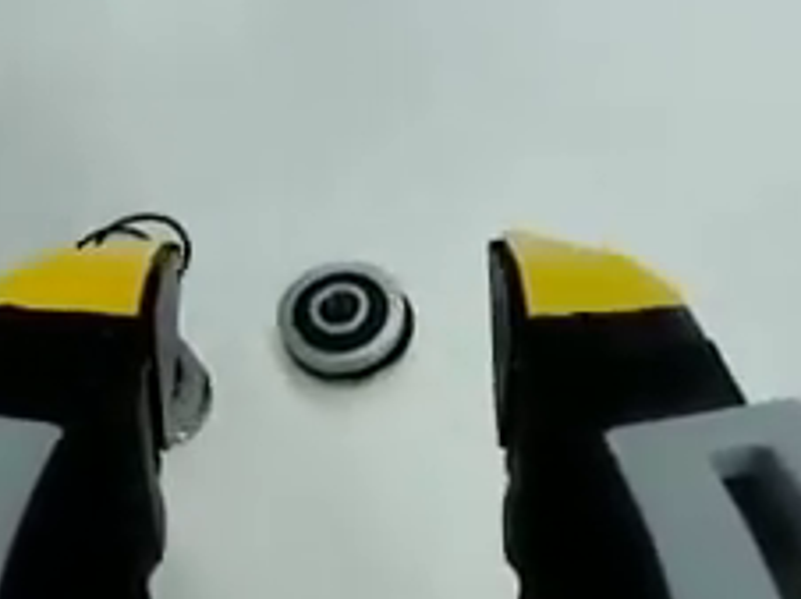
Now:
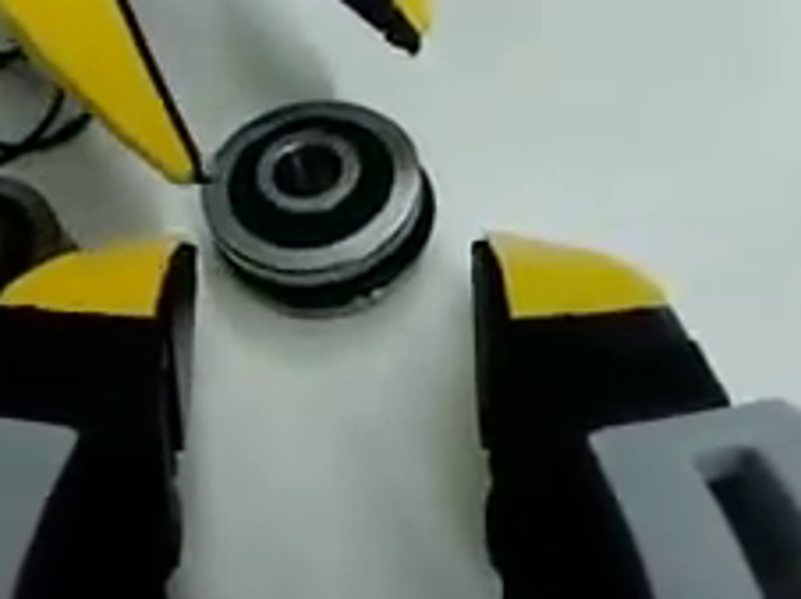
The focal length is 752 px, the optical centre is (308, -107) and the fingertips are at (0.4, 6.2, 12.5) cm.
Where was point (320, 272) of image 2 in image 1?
[348, 362]
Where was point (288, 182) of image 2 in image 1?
[328, 314]
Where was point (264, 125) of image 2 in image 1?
[309, 279]
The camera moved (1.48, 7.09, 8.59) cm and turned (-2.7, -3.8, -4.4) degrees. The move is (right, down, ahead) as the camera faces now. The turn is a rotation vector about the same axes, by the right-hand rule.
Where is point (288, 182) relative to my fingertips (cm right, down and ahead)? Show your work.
In image 1: (328, 314)
Lens distortion: too large to triangulate
Estimated depth ≈ 13.1 cm
Right of the camera ≈ -0.4 cm
Down from the camera ≈ 5.3 cm
From the fingertips = (right, down, depth) - fingertips = (-0.4, 5.3, 13.1) - (0.4, 6.2, 12.5) = (-0.8, -0.9, 0.6) cm
Between the fingers? maybe
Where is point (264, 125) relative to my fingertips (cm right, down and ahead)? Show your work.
In image 1: (309, 279)
Lens distortion: too large to triangulate
Estimated depth ≈ 14.4 cm
Right of the camera ≈ -0.9 cm
Down from the camera ≈ 4.6 cm
From the fingertips = (right, down, depth) - fingertips = (-0.9, 4.6, 14.4) - (0.4, 6.2, 12.5) = (-1.3, -1.6, 1.9) cm
Between the fingers? no
